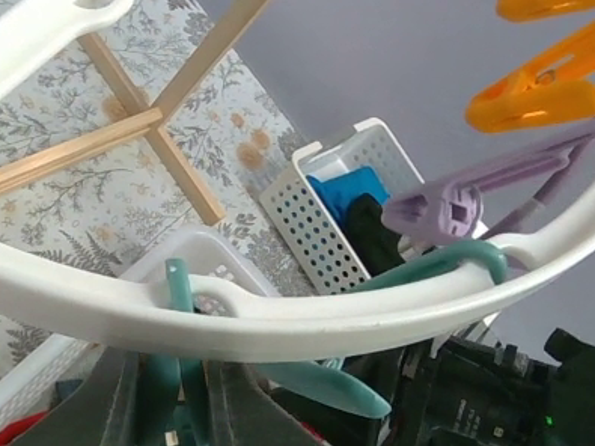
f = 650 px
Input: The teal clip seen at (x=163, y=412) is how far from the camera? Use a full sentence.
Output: The teal clip seen at (x=163, y=412) is at a depth of 11.4 centimetres.
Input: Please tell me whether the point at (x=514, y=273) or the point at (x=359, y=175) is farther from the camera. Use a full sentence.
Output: Of the point at (x=514, y=273) and the point at (x=359, y=175), the one with the larger depth is the point at (x=359, y=175).
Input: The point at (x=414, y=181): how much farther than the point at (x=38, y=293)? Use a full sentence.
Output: Taking the point at (x=38, y=293) as the reference, the point at (x=414, y=181) is farther away by 79.2 centimetres.
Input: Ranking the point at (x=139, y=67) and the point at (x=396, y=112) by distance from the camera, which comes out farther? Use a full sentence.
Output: Out of the point at (x=139, y=67) and the point at (x=396, y=112), the one further from the camera is the point at (x=396, y=112).
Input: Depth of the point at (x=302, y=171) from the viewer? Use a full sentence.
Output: Relative to the camera, the point at (x=302, y=171) sits at a depth of 81.3 centimetres.
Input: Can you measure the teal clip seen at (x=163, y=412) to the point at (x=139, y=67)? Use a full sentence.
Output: The real-world distance between the teal clip seen at (x=163, y=412) and the point at (x=139, y=67) is approximately 72.2 centimetres.
